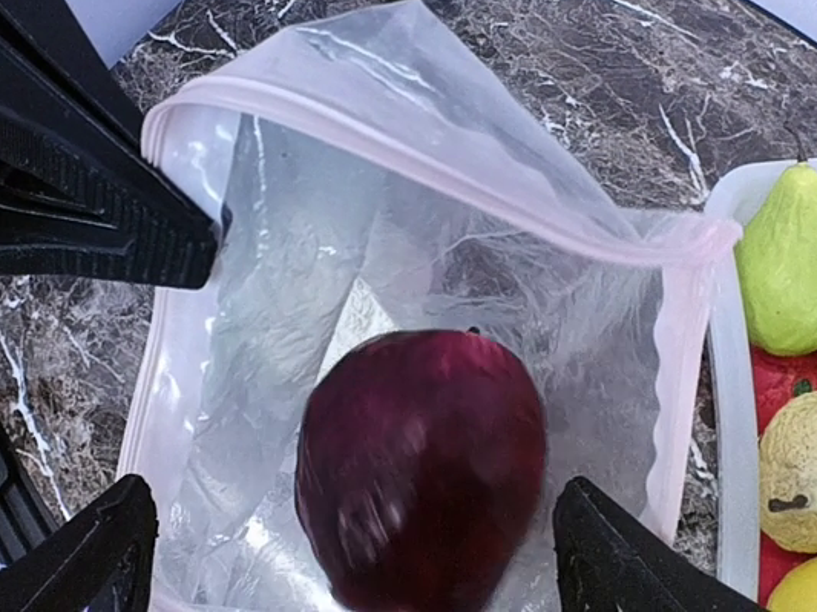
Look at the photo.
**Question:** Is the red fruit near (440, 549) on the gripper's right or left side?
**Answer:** right

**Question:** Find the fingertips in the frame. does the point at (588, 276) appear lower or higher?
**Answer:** higher

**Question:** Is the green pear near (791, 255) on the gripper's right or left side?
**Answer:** right

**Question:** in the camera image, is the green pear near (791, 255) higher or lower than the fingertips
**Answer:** higher

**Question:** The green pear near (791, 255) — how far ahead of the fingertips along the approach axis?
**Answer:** 91 mm

